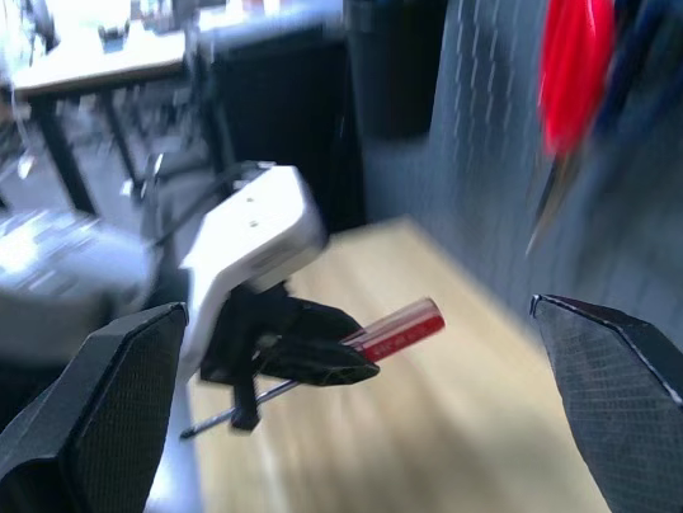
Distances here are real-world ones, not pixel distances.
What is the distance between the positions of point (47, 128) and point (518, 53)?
1.23 m

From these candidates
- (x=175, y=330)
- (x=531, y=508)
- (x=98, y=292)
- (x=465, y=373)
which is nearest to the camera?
(x=175, y=330)

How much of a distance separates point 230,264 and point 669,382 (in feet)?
0.54

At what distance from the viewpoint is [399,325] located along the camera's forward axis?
281 millimetres

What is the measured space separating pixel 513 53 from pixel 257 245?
0.844 ft

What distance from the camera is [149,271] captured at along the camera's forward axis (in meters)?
0.23

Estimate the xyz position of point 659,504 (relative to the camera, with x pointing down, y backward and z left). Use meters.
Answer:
(0.034, -0.069, -0.044)

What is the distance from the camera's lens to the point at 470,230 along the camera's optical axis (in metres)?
0.48

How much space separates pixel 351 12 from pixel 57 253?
0.911 feet

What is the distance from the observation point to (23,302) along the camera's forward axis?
0.20 m

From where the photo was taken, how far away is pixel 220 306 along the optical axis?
0.727 feet

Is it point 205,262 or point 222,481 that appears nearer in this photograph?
point 205,262

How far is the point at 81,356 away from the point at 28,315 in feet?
0.51

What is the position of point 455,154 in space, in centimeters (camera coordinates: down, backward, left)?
(-9.4, -47.2, -10.5)

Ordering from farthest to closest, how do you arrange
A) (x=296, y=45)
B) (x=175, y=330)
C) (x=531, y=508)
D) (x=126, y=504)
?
1. (x=296, y=45)
2. (x=531, y=508)
3. (x=175, y=330)
4. (x=126, y=504)

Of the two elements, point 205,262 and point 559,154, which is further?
point 559,154

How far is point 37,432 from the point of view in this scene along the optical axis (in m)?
0.06

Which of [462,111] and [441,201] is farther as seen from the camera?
[441,201]

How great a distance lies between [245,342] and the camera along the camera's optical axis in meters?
0.24

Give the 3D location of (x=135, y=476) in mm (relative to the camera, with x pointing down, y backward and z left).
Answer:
(34, -75, 32)

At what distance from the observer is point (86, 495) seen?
0.201 ft

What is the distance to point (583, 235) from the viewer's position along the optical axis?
0.33m

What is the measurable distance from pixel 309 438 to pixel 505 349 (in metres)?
0.18
